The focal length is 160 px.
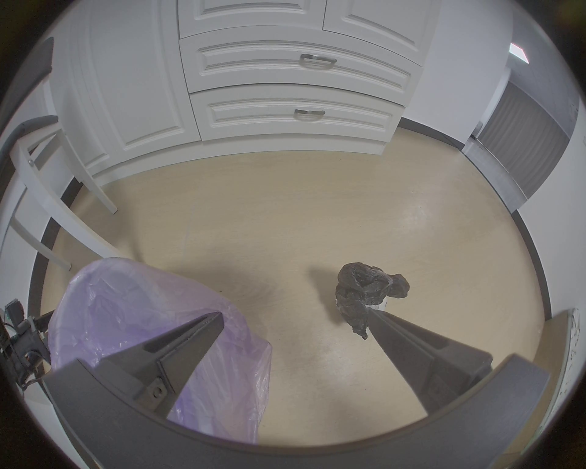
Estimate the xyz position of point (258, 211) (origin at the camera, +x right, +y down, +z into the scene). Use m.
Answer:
(-0.097, -0.066, 0.440)

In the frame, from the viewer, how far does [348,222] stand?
44.1 centimetres

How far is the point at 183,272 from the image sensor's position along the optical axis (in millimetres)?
331

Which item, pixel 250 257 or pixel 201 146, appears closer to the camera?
pixel 250 257

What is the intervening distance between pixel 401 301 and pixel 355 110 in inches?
25.33

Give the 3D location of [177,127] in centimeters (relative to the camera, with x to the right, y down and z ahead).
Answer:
(-41.1, -38.2, 41.6)

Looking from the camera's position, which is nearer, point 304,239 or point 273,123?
point 304,239

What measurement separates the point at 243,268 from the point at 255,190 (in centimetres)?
25.2

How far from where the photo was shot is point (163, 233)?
378 millimetres

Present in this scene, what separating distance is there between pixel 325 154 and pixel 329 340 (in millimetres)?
648

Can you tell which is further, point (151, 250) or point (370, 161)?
point (370, 161)

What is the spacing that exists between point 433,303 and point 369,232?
0.276 m

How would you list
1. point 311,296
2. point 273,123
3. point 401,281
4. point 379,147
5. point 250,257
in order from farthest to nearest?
1. point 379,147
2. point 273,123
3. point 250,257
4. point 311,296
5. point 401,281

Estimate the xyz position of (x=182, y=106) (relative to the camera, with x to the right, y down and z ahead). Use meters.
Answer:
(-0.363, -0.420, 0.360)

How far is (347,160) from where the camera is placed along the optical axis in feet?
2.006

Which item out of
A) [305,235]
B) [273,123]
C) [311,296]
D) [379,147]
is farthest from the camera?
[379,147]

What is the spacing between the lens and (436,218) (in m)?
0.491

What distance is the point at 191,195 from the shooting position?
0.457m

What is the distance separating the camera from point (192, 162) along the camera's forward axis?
21.72 inches

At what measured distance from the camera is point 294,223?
42.6 cm

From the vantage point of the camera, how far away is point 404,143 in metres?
0.834

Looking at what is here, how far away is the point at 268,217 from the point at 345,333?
0.339m

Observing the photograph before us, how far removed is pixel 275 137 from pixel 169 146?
0.421 meters
